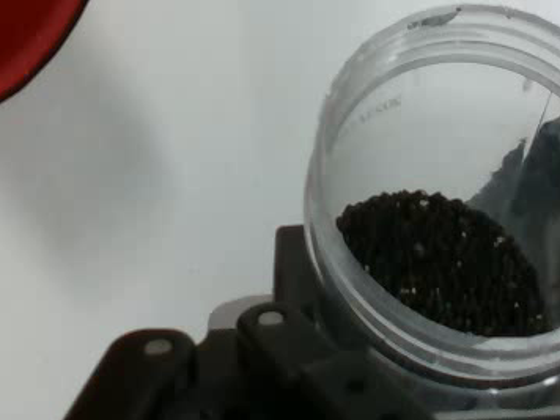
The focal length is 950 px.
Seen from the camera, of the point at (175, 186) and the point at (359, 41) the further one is the point at (359, 41).
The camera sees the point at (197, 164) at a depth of 40.8 cm.
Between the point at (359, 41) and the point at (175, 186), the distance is 13.7 cm.
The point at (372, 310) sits 16.5 cm from the camera.
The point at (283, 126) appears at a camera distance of 44.4 cm.
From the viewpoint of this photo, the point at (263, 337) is 13.8 cm away.
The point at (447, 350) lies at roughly 16.2 cm from the camera.
